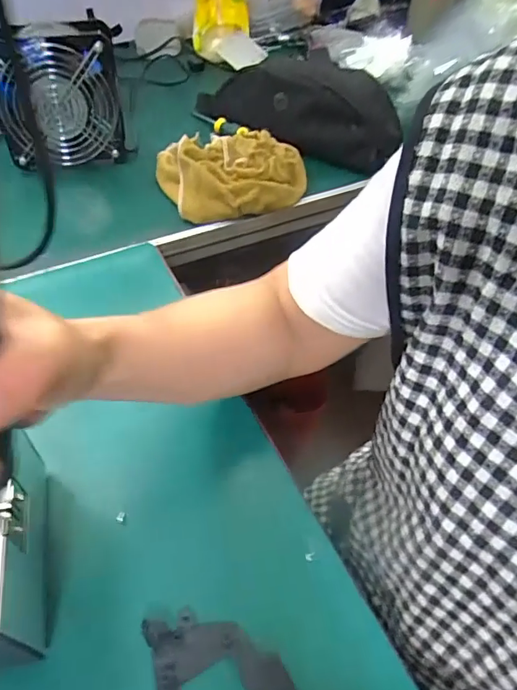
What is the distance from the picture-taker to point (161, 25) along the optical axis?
864 millimetres

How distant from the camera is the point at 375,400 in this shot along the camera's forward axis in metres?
0.871

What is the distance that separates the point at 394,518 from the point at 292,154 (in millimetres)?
435

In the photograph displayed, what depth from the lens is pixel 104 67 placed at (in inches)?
21.57

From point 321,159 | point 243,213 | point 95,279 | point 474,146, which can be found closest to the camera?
point 474,146

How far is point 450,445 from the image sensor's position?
0.270 m

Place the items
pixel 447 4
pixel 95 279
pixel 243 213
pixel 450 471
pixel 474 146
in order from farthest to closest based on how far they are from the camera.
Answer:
1. pixel 447 4
2. pixel 243 213
3. pixel 95 279
4. pixel 450 471
5. pixel 474 146

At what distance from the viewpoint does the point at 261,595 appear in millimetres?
301

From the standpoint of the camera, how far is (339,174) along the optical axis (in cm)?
61.5

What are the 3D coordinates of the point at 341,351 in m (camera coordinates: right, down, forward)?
(0.056, 0.006, 0.353)

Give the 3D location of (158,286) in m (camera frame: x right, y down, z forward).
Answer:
(-0.111, -0.062, 0.502)

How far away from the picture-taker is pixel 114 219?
1.990 feet

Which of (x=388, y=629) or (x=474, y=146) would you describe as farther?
(x=388, y=629)

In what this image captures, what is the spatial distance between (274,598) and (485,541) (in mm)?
129

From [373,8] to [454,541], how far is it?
38.71 inches

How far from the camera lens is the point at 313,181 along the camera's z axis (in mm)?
599

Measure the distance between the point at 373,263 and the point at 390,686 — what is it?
0.235 m

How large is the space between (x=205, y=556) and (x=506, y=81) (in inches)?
12.06

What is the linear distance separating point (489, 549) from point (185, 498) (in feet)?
0.598

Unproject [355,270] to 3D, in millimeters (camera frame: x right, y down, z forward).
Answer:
(54, -43, 292)

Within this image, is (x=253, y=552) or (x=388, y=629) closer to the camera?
(x=253, y=552)

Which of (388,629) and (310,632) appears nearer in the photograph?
(310,632)

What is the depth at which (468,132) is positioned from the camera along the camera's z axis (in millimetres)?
238
